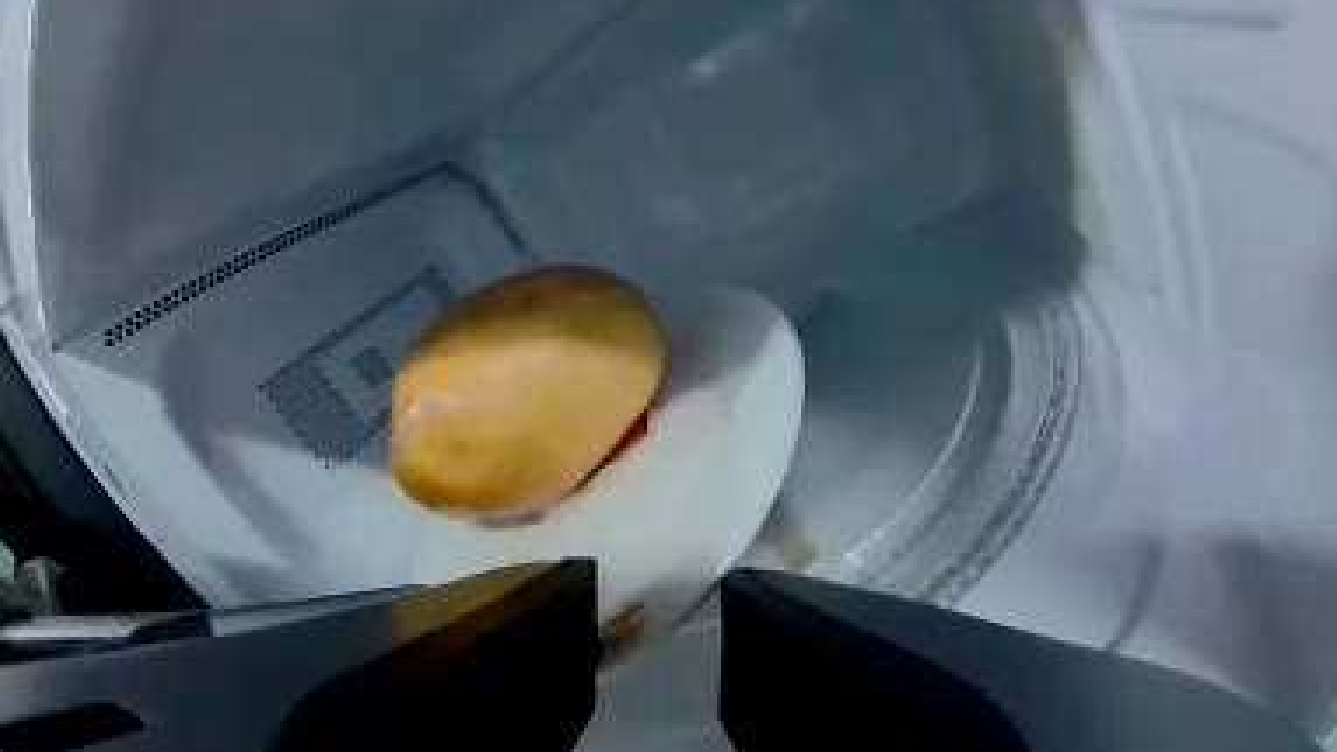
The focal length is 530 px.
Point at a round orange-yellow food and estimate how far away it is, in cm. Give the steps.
Location: (544, 365)
Opposite edges: (445, 313), (596, 464)
Size in pixels = sqrt((596 - 445)^2 + (464 - 313)^2) = 214 px
Physical size: about 6.2 cm
Distance from the camera = focal length * physical size / size in pixels = 530 * 6.2 / 214 = 15.4 cm
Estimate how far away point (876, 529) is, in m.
0.123
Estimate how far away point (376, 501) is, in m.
0.237
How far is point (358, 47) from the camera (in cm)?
16.5
